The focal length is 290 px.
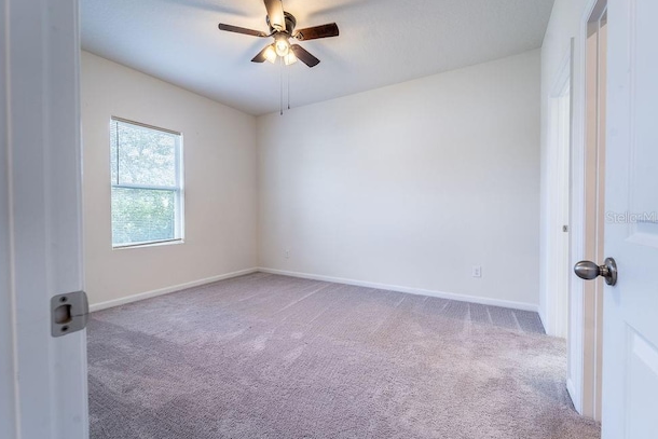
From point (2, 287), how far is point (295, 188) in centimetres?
427

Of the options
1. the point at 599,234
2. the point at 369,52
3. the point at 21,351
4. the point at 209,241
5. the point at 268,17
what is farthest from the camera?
the point at 209,241

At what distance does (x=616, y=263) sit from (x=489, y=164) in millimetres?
2771

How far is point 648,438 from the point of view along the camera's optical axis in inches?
22.3

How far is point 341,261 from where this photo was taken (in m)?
4.18

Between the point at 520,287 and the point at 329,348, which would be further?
the point at 520,287

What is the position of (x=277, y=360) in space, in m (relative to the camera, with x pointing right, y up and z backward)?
(-0.37, -1.00, -2.08)

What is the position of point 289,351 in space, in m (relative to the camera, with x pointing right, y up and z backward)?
(-0.30, -0.99, -2.22)

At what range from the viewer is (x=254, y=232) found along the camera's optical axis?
4928 mm

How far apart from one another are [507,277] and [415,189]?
1.36m

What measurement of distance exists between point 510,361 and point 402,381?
84 centimetres

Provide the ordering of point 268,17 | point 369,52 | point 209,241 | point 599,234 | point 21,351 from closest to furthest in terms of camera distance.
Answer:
point 21,351 < point 599,234 < point 268,17 < point 369,52 < point 209,241

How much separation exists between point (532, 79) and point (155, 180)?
4298 mm

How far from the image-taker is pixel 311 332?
2542 millimetres

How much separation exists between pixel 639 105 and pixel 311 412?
174 centimetres

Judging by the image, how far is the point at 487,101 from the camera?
3.16m

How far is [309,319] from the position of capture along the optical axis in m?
2.83

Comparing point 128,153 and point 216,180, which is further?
point 216,180

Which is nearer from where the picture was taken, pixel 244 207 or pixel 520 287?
pixel 520 287

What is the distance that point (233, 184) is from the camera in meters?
4.52

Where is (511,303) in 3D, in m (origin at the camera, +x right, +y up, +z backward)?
(1.90, -0.88, -3.09)

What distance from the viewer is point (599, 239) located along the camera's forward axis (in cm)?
144

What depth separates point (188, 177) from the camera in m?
3.86
